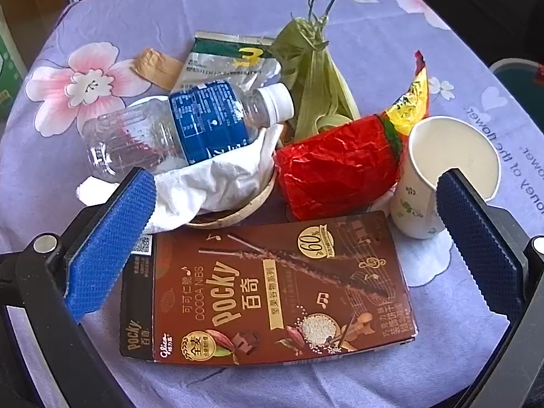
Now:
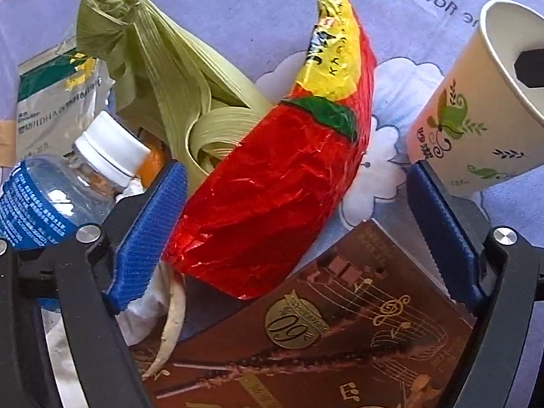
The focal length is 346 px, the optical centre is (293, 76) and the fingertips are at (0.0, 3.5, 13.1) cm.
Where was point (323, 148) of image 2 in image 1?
[381, 150]
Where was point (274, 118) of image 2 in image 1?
[368, 119]
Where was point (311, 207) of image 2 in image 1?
[360, 180]
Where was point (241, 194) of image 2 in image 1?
[335, 148]
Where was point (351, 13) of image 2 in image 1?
[425, 101]
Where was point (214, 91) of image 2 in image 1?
[339, 107]
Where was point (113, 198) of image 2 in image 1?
[258, 128]
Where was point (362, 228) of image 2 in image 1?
[378, 213]
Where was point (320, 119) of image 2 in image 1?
[387, 134]
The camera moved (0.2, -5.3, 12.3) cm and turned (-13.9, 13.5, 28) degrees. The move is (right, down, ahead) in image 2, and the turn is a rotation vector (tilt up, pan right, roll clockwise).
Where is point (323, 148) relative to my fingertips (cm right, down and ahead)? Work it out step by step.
In image 1: (381, 150)
Lens distortion: small
Corrected for the turn = (381, 150) rotated by (13.9, -13.5, -28) degrees = (303, 38)
Shift in y = 38 - 148 = -110 px
Pixels from centre = 38 - 76 = -38 px
Depth = (focal length * move down - pixels from centre * move ahead) / shift = (346 * (-5.3) - (-38) * 12.3) / (-110) = (-1833.8 - (-467.4)) / (-110) = -1366.4 / (-110) = 12.4 cm
Right of the camera = (x - centre x) * depth / focal length = (323 - 293) * 12.4 / 346 = 1.1 cm
Down from the camera = (y - centre y) * depth / focal length = (148 - 76) * 12.4 / 346 = 2.6 cm
From the fingertips = (right, down, depth) - fingertips = (1.1, 2.6, 12.4) - (0.0, 3.5, 13.1) = (1.1, -0.9, -0.7) cm
Is that point where the fingertips would close? maybe
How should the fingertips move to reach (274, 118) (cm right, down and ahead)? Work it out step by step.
In image 1: (368, 119)
Lens distortion: small
Corrected for the turn = (368, 119) rotated by (13.9, -13.5, -28) degrees = (279, 17)
Shift in y = 17 - 118 = -101 px
Pixels from centre = 17 - 76 = -59 px
Depth = (focal length * move down - pixels from centre * move ahead) / shift = (346 * (-5.3) - (-59) * 12.3) / (-101) = (-1833.8 - (-725.7)) / (-101) = -1108.1 / (-101) = 11.0 cm
Right of the camera = (x - centre x) * depth / focal length = (274 - 293) * 11.0 / 346 = -0.6 cm
Down from the camera = (y - centre y) * depth / focal length = (118 - 76) * 11.0 / 346 = 1.3 cm
From the fingertips = (right, down, depth) - fingertips = (-0.6, 1.3, 11.0) - (0.0, 3.5, 13.1) = (-0.6, -2.2, -2.1) cm
Is that point where the fingertips would close? no
